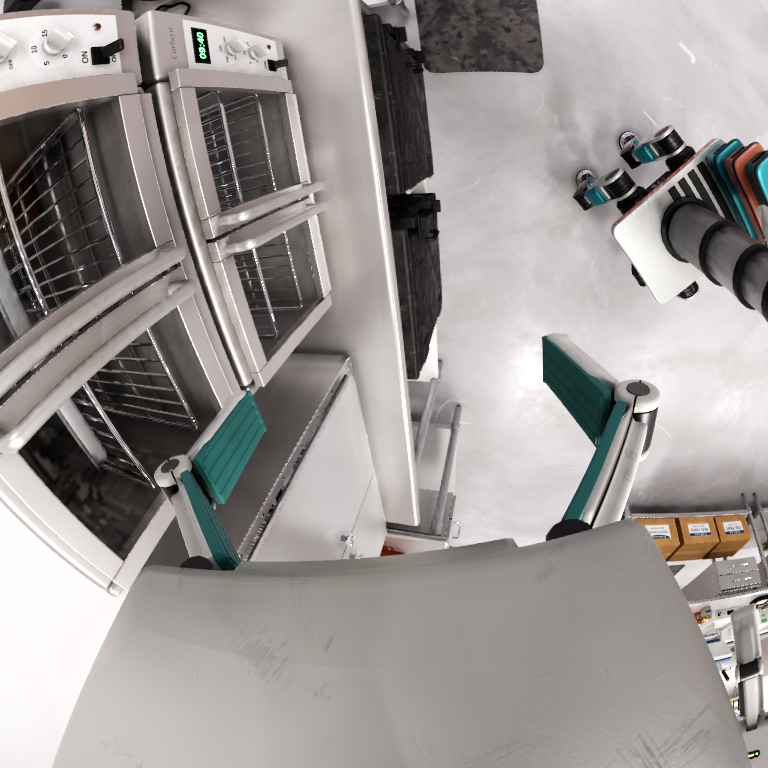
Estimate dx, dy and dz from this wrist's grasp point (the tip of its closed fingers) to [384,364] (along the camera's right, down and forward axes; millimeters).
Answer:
(-4, -45, 650)

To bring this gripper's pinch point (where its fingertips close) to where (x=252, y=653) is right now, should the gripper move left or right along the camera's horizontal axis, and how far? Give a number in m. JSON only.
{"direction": "left", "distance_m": 0.024}

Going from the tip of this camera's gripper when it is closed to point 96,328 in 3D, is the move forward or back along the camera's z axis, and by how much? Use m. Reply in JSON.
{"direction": "forward", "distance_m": 0.066}

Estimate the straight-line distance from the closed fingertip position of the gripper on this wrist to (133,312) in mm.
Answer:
268

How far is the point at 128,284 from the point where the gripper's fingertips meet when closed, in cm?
22.8

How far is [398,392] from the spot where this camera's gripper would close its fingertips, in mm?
691

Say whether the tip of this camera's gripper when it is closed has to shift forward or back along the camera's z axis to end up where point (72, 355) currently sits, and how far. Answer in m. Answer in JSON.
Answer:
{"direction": "forward", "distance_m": 0.044}

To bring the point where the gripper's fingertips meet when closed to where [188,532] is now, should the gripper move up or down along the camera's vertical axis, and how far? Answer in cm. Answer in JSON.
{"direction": "down", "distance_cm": 4.7}

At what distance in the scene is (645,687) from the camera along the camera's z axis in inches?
0.90

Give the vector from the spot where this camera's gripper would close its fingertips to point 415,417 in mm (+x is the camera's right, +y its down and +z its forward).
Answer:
(184, 202, 1998)

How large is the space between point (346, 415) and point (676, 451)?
223.5cm

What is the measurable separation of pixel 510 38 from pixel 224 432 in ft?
5.187

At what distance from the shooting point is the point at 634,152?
76.4 centimetres

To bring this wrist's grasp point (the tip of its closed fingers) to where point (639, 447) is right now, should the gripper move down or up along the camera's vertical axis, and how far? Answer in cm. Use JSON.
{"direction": "down", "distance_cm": 1.9}

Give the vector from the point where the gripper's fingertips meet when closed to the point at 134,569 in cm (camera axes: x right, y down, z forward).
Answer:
(-25.7, 18.7, 9.9)

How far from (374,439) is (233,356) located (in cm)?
59.2

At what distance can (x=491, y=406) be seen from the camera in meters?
1.965

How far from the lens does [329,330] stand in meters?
0.803

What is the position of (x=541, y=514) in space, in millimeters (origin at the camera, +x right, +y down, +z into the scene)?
(1202, 996, 2463)

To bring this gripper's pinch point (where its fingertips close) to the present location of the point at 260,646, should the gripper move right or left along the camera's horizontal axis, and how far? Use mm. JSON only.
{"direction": "left", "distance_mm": 23}
